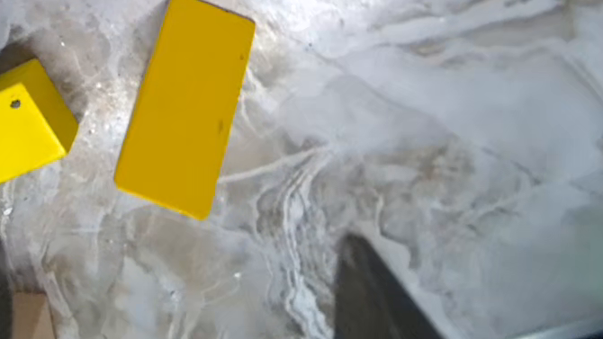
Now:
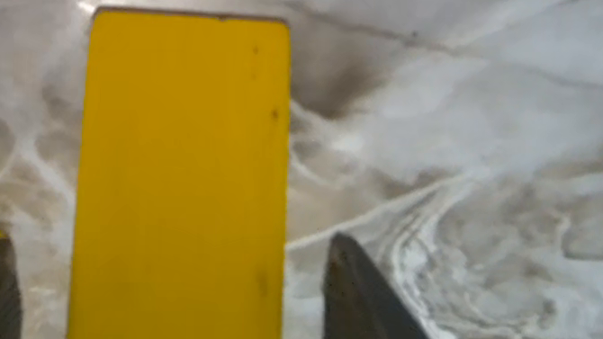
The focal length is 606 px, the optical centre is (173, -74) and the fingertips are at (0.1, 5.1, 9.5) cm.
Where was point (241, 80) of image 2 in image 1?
[228, 45]
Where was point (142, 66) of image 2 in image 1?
[189, 18]
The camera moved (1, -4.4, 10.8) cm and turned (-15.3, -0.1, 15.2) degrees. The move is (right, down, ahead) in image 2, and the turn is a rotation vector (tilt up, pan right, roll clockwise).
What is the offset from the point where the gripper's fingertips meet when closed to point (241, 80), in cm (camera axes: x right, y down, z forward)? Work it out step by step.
Match in image 1: (228, 45)
Lens distortion: small
Corrected for the turn = (228, 45) rotated by (15.3, 0.1, -15.2) degrees = (236, -135)
Shift in y = -135 - 80 = -215 px
Pixels from centre = -135 - (-74) = -61 px
Depth = (focal length × move down - pixels from centre × move ahead) / shift = (606 × (-4.4) - (-61) × 10.8) / (-215) = (-2666.4 - (-658.8)) / (-215) = -2007.6 / (-215) = 9.3 cm
Right of the camera ≈ 1.1 cm
Down from the camera ≈ 2.2 cm
From the fingertips = (right, down, depth) - fingertips = (1.1, 2.2, 9.3) - (0.1, 5.1, 9.5) = (1.0, -2.9, -0.2) cm
Between the fingers? no
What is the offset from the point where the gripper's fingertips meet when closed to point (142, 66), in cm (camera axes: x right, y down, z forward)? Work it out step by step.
Match in image 1: (189, 18)
Lens distortion: small
Corrected for the turn = (189, 18) rotated by (15.3, 0.1, -15.2) degrees = (192, -150)
Shift in y = -150 - 66 = -216 px
Pixels from centre = -150 - (-74) = -76 px
Depth = (focal length × move down - pixels from centre × move ahead) / shift = (606 × (-4.4) - (-76) × 10.8) / (-216) = (-2666.4 - (-820.8)) / (-216) = -1845.6 / (-216) = 8.5 cm
Right of the camera ≈ -0.4 cm
Down from the camera ≈ 1.8 cm
From the fingertips = (right, down, depth) - fingertips = (-0.4, 1.8, 8.5) - (0.1, 5.1, 9.5) = (-0.5, -3.3, -1.0) cm
Between the fingers? no
